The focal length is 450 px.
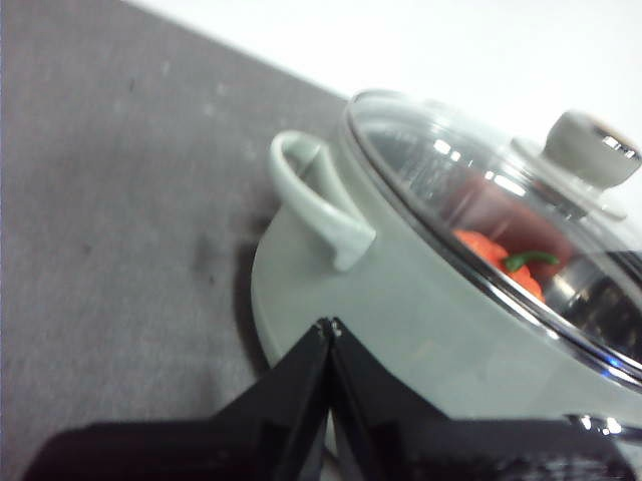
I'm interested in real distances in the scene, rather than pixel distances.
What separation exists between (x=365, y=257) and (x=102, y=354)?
0.14 m

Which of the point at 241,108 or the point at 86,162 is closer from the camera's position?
the point at 86,162

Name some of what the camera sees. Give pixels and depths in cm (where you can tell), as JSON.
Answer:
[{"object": "steamer", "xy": [400, 310], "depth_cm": 18.8}, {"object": "orange pumpkin", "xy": [492, 256]}, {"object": "glass lid", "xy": [482, 180]}]

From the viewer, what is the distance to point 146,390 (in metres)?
0.22

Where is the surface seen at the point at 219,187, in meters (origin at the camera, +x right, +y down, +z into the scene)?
(-0.092, -0.045, 0.384)

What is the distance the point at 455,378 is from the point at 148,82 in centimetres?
42.2

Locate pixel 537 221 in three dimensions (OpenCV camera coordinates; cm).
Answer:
(14.3, -1.3, 31.4)

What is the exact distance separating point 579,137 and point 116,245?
26.5 cm

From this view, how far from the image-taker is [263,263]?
27.1 cm

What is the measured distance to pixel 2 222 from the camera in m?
0.25

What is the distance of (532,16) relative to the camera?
0.78 m

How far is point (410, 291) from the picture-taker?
0.18 meters

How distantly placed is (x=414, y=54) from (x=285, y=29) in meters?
0.23

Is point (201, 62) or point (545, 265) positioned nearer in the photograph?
point (545, 265)

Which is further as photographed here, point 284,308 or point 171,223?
point 171,223

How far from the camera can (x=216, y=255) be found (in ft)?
1.05

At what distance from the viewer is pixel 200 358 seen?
25.1 centimetres

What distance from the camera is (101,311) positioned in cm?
24.2
